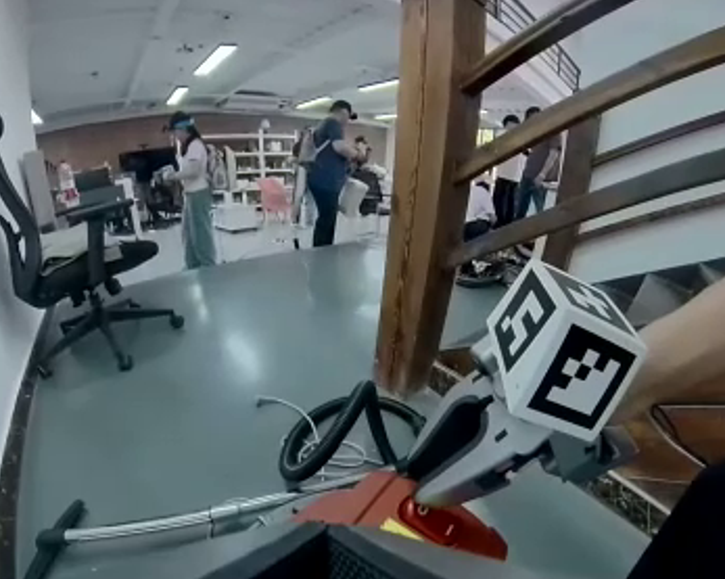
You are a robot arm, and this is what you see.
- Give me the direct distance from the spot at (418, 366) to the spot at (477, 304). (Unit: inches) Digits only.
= 42.3
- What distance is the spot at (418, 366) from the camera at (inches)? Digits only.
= 39.7
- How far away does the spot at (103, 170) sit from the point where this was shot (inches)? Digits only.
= 144.0
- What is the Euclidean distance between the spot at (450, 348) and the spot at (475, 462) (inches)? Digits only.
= 34.0
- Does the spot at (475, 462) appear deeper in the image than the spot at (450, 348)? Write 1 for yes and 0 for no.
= 0
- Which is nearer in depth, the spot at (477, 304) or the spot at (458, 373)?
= spot at (458, 373)
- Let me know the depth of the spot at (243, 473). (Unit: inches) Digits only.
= 26.4
